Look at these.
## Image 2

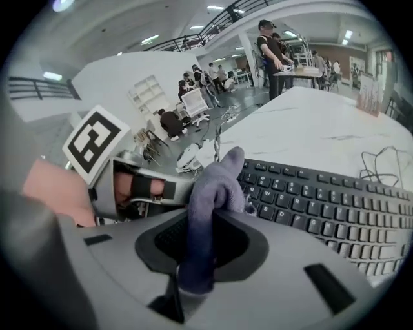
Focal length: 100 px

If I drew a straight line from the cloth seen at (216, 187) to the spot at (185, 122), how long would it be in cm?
Looks like 314.7 cm.
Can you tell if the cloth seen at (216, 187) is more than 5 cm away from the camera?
Yep.
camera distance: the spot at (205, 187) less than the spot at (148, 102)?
Yep.
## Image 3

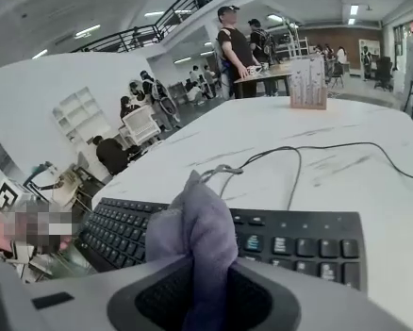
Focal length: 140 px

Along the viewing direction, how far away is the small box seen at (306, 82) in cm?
32.1 cm or so.
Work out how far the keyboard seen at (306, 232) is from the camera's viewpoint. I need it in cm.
The keyboard seen at (306, 232) sits about 9.8 cm away.
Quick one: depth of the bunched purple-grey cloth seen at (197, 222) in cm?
Around 9.6 cm.
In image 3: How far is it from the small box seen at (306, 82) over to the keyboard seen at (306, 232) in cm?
Close to 40.9 cm.
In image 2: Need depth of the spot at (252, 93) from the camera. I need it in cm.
Close to 289.0 cm.
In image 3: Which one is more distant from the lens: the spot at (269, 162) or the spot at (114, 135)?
The spot at (114, 135) is further away.
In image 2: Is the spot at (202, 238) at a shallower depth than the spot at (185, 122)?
Yep.
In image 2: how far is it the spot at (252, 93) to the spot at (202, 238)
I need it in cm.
417.1 cm
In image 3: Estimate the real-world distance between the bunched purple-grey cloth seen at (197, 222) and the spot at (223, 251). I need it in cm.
They're about 2.7 cm apart.
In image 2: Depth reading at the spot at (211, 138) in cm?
Roughly 183.5 cm.
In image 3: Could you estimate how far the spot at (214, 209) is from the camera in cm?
Its depth is about 10.1 cm.
